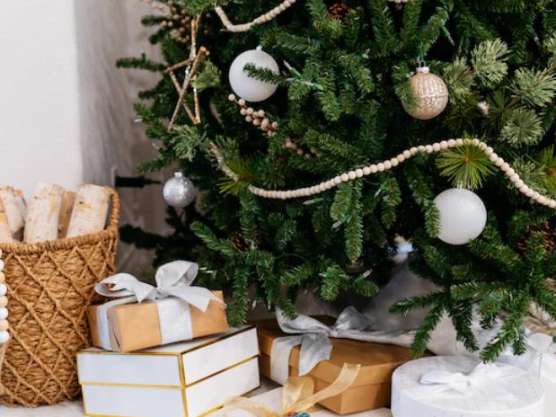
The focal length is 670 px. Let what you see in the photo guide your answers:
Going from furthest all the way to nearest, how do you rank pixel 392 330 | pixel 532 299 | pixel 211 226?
pixel 211 226
pixel 392 330
pixel 532 299

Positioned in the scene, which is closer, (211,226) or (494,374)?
(494,374)

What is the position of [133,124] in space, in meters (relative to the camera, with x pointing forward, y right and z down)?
(2.01, -0.43, -0.25)

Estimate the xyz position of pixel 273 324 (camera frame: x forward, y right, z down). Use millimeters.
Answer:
(1421, -9, 246)

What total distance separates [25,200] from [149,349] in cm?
47

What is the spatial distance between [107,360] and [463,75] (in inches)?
29.8

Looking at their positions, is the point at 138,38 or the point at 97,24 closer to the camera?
the point at 97,24

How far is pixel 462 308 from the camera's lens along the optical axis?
3.69 ft

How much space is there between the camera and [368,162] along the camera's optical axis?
1120mm

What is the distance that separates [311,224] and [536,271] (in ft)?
1.39

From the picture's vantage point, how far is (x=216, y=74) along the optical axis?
1298 mm

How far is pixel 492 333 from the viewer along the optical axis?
3.95ft

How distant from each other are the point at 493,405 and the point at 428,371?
13 centimetres

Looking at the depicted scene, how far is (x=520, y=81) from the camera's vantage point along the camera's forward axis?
1.06m

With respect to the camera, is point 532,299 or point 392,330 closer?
point 532,299

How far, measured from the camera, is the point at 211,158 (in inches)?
52.7

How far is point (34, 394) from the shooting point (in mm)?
1228

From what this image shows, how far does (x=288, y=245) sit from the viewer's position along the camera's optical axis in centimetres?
130

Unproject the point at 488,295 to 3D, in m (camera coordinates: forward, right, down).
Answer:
(1.04, 0.33, 0.13)

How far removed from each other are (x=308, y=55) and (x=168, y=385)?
1.98ft

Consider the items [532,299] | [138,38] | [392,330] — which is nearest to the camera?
[532,299]

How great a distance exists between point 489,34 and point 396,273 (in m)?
0.54

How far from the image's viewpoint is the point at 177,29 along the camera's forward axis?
149cm
